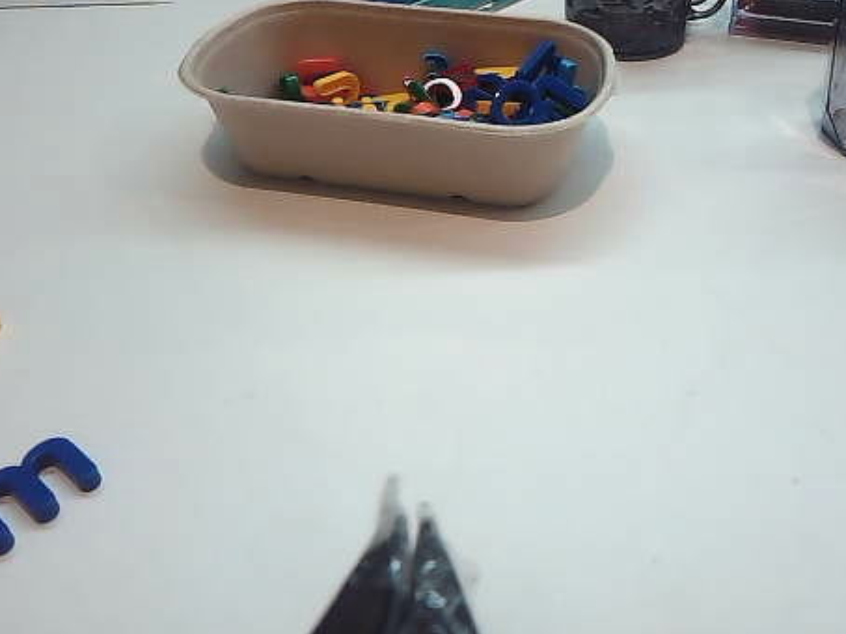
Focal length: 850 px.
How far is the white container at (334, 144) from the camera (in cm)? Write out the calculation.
True size ≈ 17.1 cm
Edge pixels: (180, 77), (588, 119)
Apparent size = √((588 − 180)² + (119 − 77)²) = 410 px
Depth = focal length × true size / apparent size = 850 × 17.1 / 410 = 35.5 cm
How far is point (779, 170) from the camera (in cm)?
38.9
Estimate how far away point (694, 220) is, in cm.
35.8
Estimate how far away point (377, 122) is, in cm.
33.2
